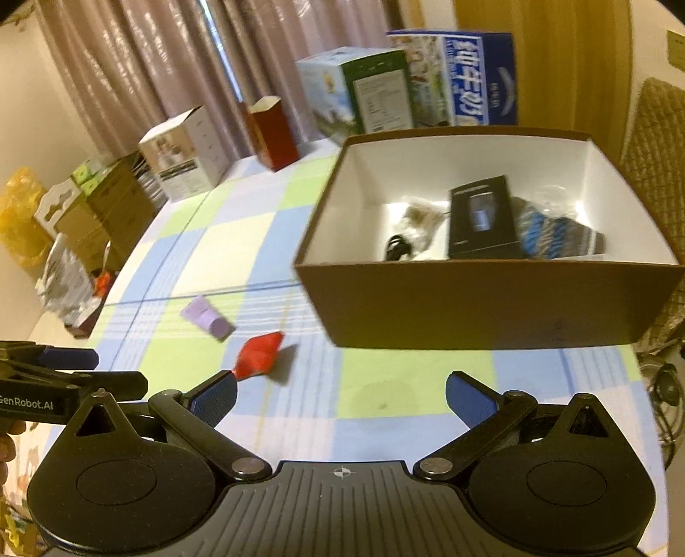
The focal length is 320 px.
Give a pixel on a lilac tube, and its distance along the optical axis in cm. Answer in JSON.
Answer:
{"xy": [206, 319], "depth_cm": 37.3}

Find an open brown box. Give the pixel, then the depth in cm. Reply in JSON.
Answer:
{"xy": [488, 304], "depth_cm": 23.4}

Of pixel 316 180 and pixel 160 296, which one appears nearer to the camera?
pixel 160 296

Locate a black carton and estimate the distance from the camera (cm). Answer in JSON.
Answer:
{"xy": [482, 219], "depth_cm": 32.1}

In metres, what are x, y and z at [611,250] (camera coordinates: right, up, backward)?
(0.335, 0.057, -0.288)

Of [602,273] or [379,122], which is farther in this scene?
[379,122]

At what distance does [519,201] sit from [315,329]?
0.312 meters

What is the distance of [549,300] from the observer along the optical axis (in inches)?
8.45

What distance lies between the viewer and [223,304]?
423mm

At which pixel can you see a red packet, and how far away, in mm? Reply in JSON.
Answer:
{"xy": [258, 354], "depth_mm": 313}

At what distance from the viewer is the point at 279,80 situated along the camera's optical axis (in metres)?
1.233

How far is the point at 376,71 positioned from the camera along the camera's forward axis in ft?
1.434

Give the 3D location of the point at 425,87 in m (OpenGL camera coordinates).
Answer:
(0.176, 0.436, -0.547)

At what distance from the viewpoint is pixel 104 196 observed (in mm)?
1014

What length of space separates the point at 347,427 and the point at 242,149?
1.604m

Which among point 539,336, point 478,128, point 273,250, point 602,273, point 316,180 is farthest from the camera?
point 316,180

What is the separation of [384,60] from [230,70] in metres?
1.161

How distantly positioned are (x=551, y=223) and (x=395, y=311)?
252mm

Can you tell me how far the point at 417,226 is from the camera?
385 millimetres

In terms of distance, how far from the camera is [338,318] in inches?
11.44

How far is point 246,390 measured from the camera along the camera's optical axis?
326 millimetres
